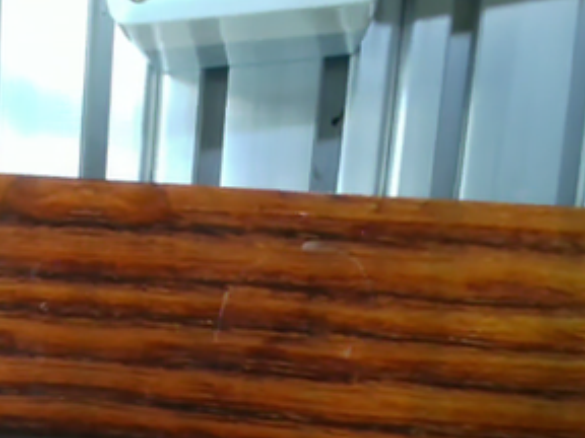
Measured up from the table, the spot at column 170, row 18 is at 72 mm.
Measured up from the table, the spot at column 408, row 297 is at 0 mm.
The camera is 312 mm above the table.
